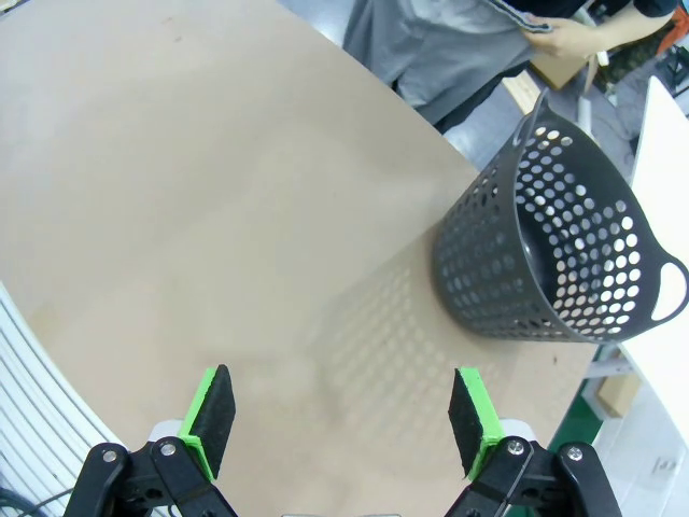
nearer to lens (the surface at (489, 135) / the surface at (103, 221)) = surface at (103, 221)
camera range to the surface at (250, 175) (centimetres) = 46.1
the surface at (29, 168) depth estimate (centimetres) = 37.8
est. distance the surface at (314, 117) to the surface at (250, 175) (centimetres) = 12.7
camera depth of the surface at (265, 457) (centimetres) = 38.6
